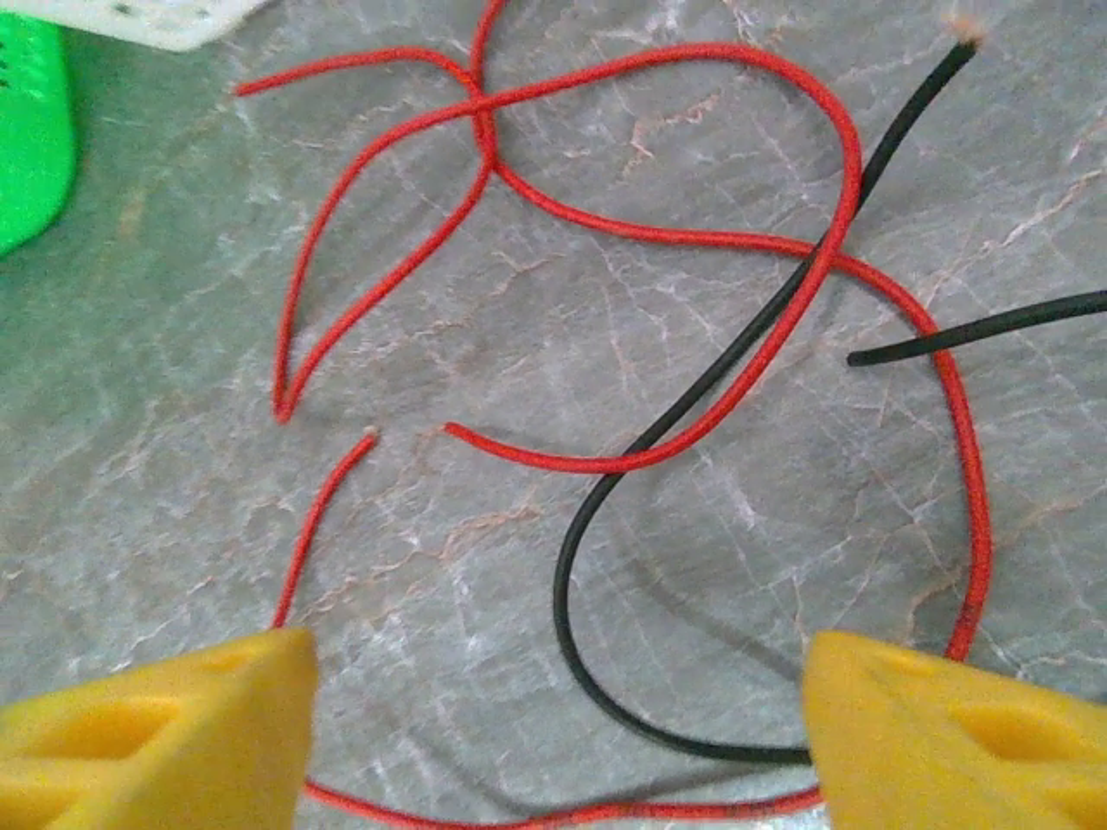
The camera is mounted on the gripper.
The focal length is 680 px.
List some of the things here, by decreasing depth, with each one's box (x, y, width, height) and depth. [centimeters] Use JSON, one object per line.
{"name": "red cord", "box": [235, 0, 756, 830], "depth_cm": 17.2}
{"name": "black cord", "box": [848, 290, 259, 77], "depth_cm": 13.7}

